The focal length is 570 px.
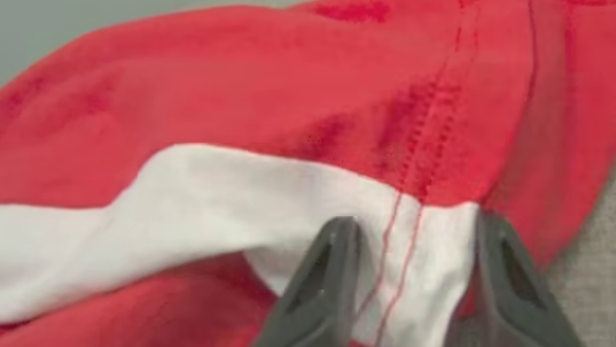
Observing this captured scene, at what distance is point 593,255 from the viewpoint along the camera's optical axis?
0.371 ft

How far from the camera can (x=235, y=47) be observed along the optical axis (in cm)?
19.2

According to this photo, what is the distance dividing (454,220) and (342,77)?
2.45 inches

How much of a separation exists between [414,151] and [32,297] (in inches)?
4.37

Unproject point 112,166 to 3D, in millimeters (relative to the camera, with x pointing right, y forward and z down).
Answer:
(-61, 189, -2)

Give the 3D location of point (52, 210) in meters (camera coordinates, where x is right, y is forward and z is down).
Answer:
(-0.077, 0.185, 0.012)

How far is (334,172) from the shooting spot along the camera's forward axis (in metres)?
0.141

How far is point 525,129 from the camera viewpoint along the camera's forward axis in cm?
13.0

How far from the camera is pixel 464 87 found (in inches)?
5.50

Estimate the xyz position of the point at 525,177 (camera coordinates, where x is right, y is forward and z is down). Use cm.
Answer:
(5.0, 12.5, 0.1)

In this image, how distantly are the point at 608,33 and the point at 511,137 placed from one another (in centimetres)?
5.0

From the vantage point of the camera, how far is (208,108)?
0.174m

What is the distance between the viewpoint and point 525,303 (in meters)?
0.082

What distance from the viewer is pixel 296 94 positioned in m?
0.164

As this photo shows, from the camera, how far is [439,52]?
0.505 ft

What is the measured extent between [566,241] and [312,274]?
62 millimetres
